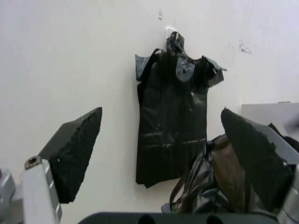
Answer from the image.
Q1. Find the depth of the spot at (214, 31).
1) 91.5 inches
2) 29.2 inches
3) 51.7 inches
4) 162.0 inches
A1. 2

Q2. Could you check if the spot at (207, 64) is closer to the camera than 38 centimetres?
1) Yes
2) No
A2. 2

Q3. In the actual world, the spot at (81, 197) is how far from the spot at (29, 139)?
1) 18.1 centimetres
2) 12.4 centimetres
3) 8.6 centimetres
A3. 1

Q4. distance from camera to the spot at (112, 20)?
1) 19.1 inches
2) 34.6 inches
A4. 1

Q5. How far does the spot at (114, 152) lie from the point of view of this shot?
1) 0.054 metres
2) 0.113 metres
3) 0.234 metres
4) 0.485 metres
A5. 4

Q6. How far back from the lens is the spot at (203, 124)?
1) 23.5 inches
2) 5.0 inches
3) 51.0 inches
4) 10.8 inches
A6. 1

